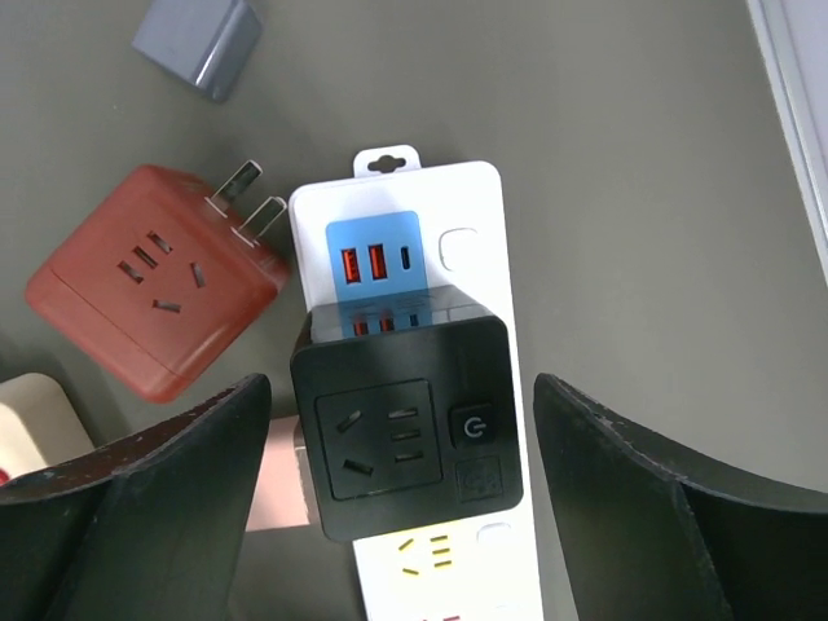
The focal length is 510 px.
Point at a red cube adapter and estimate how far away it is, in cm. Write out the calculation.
Position in the image: (162, 277)
Edge pixels: (107, 199), (241, 330)
Size in the image = sqrt((241 - 107)^2 + (330 - 199)^2) = 187 px
Real size ≈ 5.4 cm
Depth = focal length * real size / size in the image = 510 * 5.4 / 187 = 14.7 cm
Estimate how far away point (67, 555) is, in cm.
6.1
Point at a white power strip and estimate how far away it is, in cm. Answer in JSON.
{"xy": [489, 581], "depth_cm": 22.2}
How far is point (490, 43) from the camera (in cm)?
20.6
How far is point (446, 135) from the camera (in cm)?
21.1
